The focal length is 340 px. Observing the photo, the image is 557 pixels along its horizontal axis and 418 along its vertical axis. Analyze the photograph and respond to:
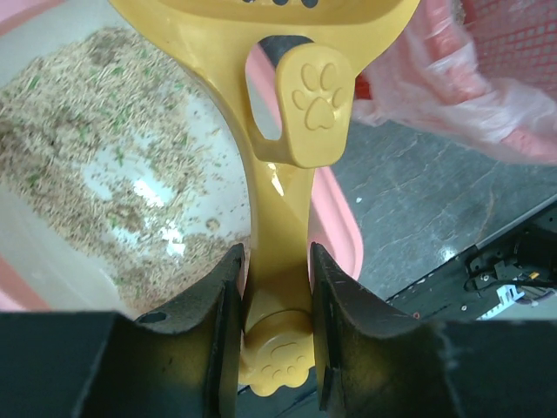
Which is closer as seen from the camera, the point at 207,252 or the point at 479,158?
the point at 207,252

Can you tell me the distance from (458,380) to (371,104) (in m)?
0.277

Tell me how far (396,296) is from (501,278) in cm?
16.9

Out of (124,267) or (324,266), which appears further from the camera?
(124,267)

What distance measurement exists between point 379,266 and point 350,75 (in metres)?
0.404

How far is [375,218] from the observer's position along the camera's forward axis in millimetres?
444

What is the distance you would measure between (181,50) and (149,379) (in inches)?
2.95

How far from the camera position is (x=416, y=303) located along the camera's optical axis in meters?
0.485

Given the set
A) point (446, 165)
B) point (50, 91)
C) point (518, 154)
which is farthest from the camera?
point (446, 165)

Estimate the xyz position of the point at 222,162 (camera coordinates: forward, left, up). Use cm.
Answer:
(38.0, 6.9, 5.3)

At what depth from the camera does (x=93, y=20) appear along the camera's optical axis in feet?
0.975

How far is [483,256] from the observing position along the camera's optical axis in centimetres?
49.0

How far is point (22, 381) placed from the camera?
3.0 cm

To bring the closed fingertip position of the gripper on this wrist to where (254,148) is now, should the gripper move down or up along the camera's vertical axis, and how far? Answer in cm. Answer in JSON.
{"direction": "up", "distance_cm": 3.8}

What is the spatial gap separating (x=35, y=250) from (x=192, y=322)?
0.354 metres

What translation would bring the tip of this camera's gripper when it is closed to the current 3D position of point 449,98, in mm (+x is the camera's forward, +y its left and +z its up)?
(47, -98, 84)

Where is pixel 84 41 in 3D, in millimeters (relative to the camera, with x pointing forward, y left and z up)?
(306, 181, 153)

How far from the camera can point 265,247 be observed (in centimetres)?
11.6

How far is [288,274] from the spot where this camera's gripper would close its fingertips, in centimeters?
2.7

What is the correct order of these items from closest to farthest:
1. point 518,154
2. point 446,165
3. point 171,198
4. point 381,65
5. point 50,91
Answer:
1. point 518,154
2. point 381,65
3. point 50,91
4. point 171,198
5. point 446,165

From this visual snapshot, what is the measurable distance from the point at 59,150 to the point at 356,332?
0.363 meters

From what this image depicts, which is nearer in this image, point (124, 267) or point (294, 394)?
point (124, 267)

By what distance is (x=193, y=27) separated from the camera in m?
0.084

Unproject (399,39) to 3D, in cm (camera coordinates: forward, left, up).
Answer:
(20.1, -6.8, 10.1)

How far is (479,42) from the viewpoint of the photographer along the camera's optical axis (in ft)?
1.314

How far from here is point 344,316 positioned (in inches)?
3.16

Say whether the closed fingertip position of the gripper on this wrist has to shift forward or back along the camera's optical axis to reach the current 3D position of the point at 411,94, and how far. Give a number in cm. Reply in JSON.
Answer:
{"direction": "forward", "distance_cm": 7.0}
